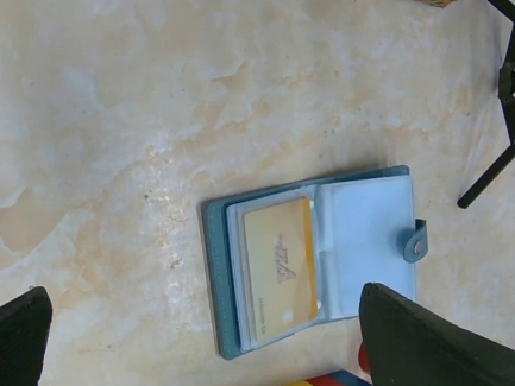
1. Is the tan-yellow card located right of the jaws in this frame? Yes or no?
yes
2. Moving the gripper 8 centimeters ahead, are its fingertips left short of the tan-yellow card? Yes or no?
yes
